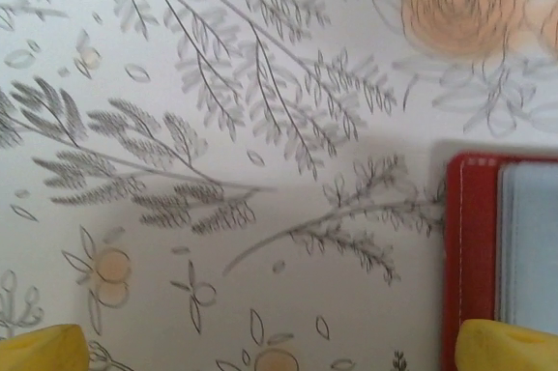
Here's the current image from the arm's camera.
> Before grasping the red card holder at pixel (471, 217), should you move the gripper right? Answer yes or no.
Yes.
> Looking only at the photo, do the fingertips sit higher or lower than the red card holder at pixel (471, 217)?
In the photo, the fingertips appear lower than the red card holder at pixel (471, 217).
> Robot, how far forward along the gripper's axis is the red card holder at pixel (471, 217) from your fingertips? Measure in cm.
About 2.7 centimetres along the axis.
